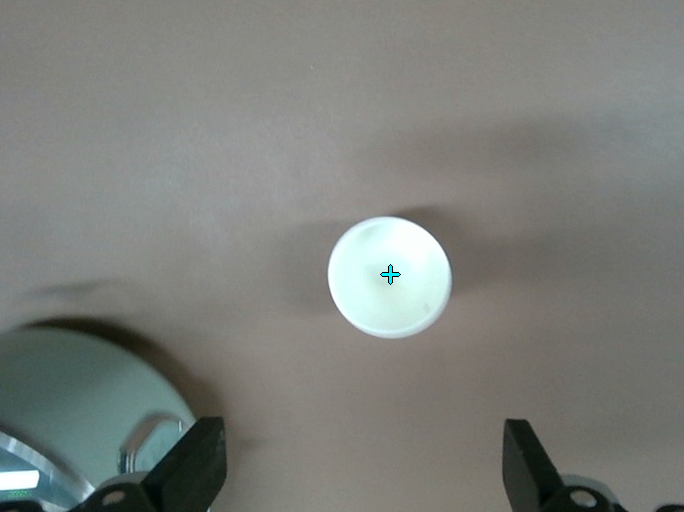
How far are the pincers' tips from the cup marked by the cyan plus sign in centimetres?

The straight-line distance between the gripper tips and the cup marked by the cyan plus sign is 14.6 centimeters.

